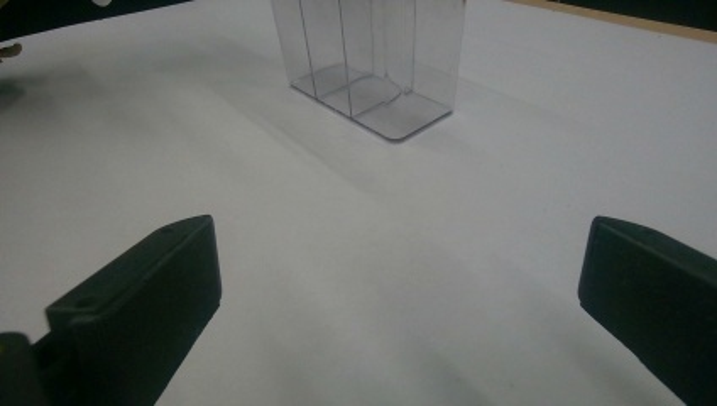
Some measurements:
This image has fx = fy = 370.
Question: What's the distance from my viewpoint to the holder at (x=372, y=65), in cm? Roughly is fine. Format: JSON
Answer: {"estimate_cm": 22}

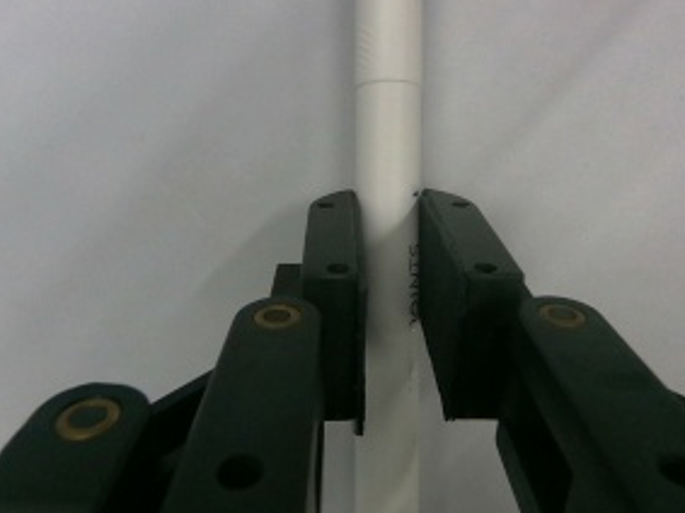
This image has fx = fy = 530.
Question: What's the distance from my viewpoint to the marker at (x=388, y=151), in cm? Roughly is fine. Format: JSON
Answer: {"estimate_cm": 9}

